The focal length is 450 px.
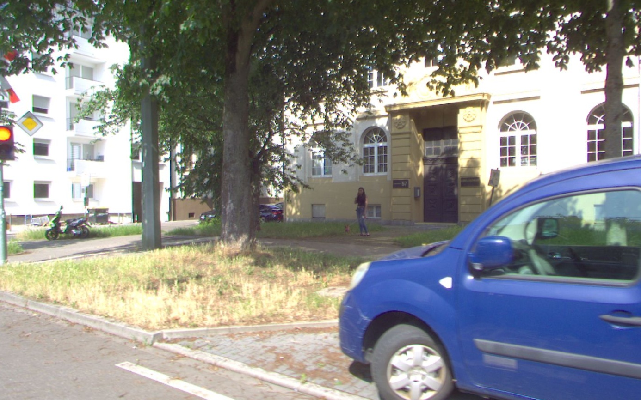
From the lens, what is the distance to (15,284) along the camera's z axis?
7390mm

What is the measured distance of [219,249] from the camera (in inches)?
395

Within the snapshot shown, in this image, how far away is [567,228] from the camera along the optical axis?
266cm

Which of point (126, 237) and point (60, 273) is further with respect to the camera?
point (126, 237)

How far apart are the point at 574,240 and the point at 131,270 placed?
7819 mm

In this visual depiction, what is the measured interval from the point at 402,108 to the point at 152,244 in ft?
41.9

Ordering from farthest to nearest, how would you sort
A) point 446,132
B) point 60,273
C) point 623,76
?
point 446,132
point 60,273
point 623,76

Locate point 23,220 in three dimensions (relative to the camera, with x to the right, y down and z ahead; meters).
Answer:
(-19.59, 1.30, 30.75)

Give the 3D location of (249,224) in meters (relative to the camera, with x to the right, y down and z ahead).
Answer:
(-1.60, 0.52, 10.25)

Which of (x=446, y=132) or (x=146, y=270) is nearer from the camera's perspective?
(x=146, y=270)

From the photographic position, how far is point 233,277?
793cm

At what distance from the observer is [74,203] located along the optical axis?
1314 inches

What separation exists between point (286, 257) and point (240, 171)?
2318 millimetres

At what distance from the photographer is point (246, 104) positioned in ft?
33.7

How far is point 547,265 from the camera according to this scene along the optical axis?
121 inches

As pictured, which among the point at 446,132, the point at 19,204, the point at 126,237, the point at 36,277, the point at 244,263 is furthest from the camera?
the point at 19,204

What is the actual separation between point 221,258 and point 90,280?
2.67 meters

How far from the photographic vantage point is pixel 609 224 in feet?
8.31

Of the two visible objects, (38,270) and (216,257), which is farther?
(216,257)

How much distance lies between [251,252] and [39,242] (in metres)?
11.6

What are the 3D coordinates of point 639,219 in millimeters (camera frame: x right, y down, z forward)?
(2015, 118, 2789)

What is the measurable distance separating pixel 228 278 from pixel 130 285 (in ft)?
5.10

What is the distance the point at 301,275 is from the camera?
8.07 metres
